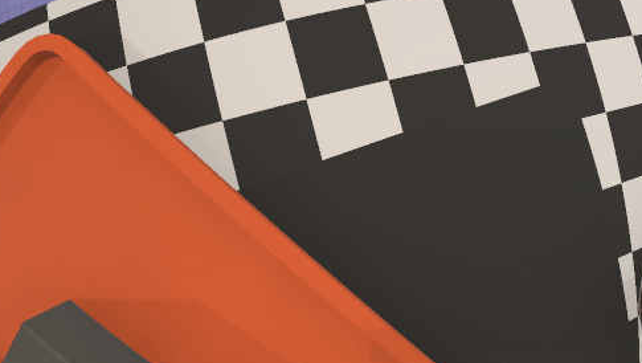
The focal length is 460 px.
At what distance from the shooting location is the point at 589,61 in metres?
0.164

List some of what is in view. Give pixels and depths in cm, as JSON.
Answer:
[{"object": "tray", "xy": [167, 294], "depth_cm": 14.9}]

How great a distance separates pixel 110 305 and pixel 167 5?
0.110 m

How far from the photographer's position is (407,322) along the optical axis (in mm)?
156

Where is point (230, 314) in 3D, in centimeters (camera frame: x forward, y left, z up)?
(15.0, 3.0, -4.5)

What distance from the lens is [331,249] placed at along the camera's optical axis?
0.510 feet

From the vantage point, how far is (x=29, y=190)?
146 mm

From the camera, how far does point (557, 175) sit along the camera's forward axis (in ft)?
0.529

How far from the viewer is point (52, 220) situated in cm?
14.7

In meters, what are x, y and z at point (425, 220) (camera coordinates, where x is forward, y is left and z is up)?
(0.158, -0.036, -0.013)

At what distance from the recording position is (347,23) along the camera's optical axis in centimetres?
15.8

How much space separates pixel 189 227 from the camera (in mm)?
150
